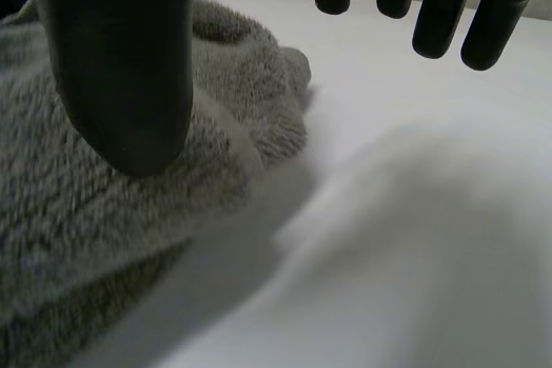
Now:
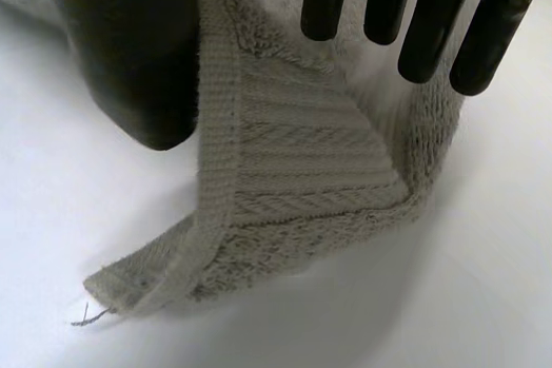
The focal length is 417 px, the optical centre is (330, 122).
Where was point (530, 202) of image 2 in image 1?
out of view
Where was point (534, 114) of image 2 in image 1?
out of view
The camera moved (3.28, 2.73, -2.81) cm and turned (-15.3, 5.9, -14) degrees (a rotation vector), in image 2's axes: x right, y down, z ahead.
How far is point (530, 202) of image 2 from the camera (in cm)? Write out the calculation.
In image 1: out of view, so can't triangulate
Depth by eye: about 26.6 cm
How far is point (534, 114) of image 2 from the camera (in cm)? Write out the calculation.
In image 1: out of view, so can't triangulate
Depth by eye: about 31.7 cm
